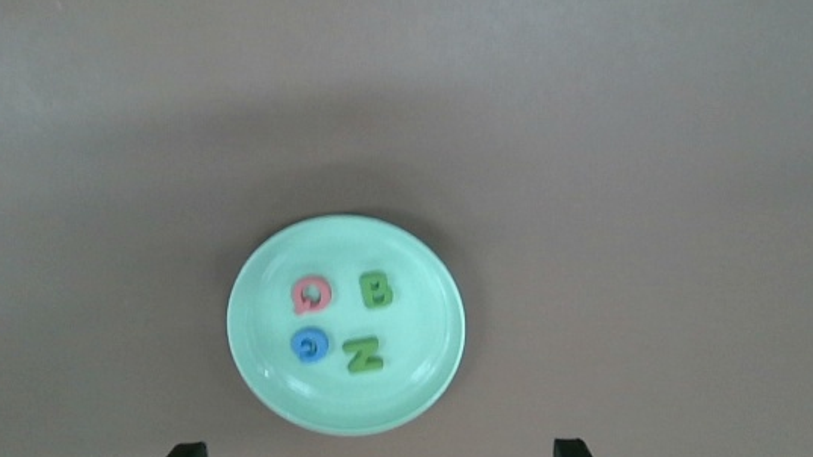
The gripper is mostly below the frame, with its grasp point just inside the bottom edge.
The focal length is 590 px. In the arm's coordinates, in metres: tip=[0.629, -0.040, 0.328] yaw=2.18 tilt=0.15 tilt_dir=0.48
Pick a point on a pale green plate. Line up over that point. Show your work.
Pale green plate: pixel (417, 283)
Spot straight below the gripper: (410, 205)
Error right in the image ≈ 0.006 m
Error up in the image ≈ -0.067 m
Image right, in the arm's axes = (cos(yaw), sin(yaw)) = (cos(2.18), sin(2.18)) = (-0.572, 0.820)
Image up, in the arm's axes = (-sin(yaw), cos(yaw)) = (-0.820, -0.572)
Move = error right × image right + error up × image up = 0.006 × (-0.572, 0.820) + (-0.067) × (-0.820, -0.572) = (0.052, 0.043) m
Target = tip + move = (0.629, -0.040) + (0.052, 0.043) = (0.681, 0.003) m
Length of the move = √(0.052² + 0.043²) = 0.067 m
Lined up before the move (within 0.02 m)? 0.067 ≥ 0.02, so no
